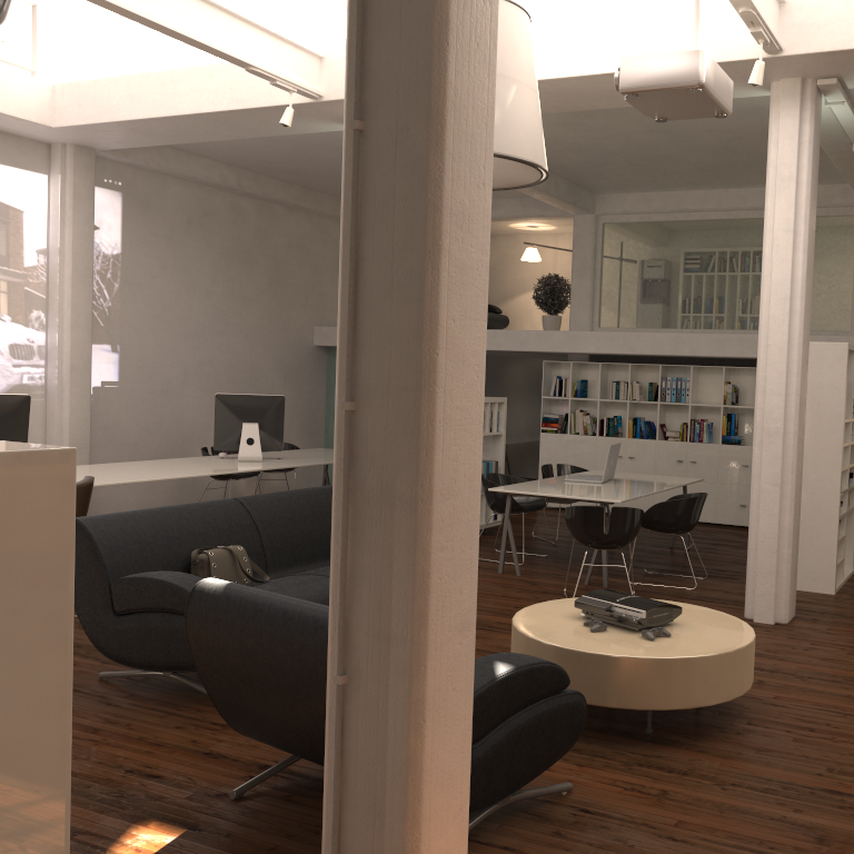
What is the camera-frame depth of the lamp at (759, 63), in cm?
793.9
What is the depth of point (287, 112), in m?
9.838
